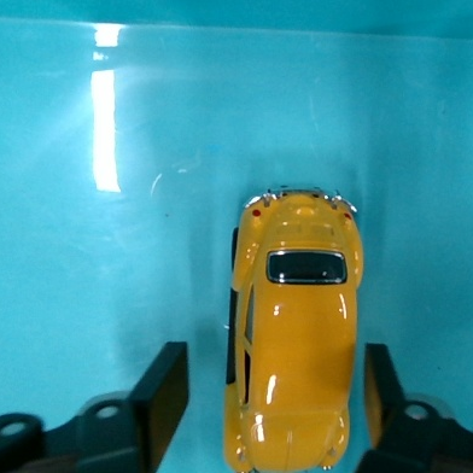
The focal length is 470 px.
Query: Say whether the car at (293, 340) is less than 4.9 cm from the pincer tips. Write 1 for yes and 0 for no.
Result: 1
